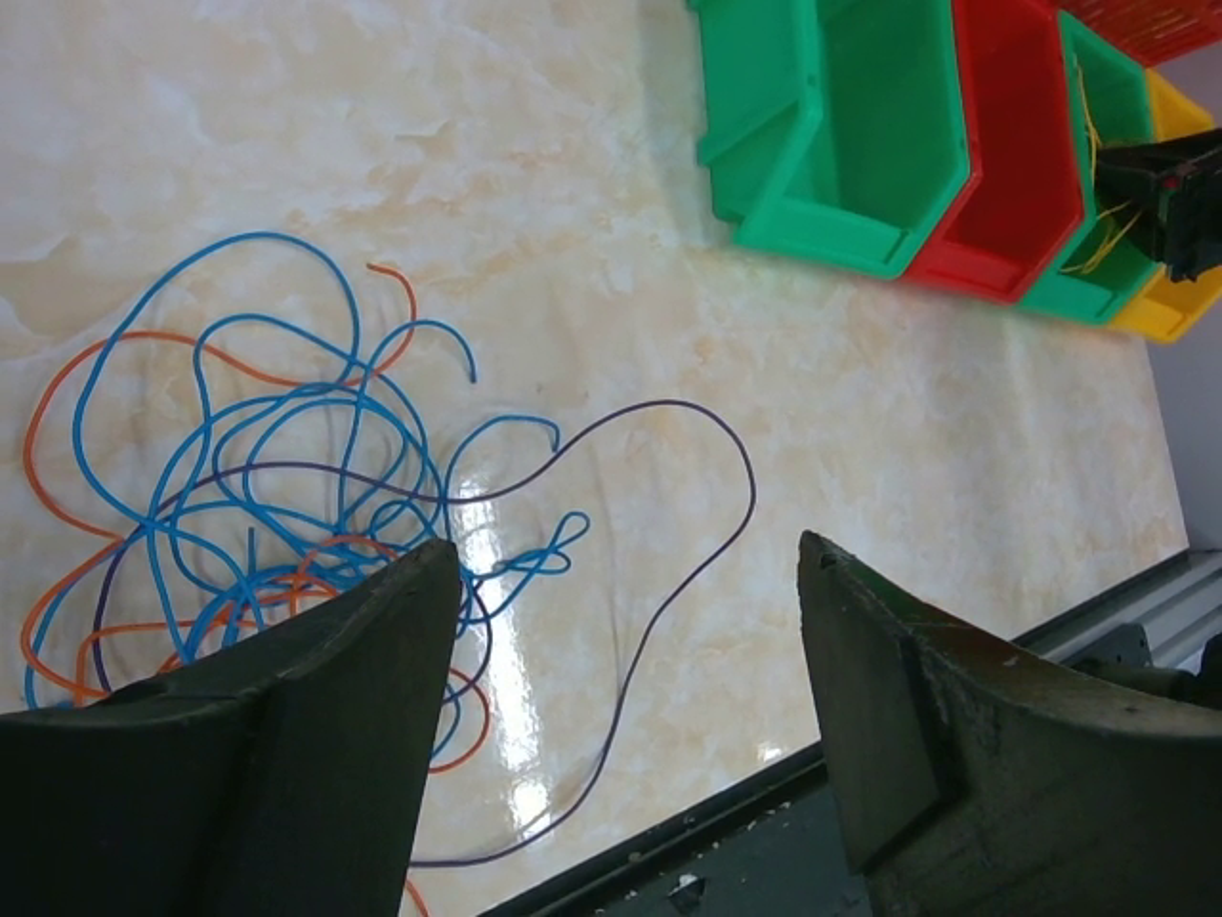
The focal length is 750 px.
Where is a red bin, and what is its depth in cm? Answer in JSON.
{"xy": [1016, 214], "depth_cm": 48.0}
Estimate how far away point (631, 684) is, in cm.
32.7
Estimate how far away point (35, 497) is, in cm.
22.2
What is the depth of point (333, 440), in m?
0.27
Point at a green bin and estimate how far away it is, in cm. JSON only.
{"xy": [833, 148], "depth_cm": 45.0}
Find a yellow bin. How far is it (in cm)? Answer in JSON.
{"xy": [1165, 310], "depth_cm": 58.5}
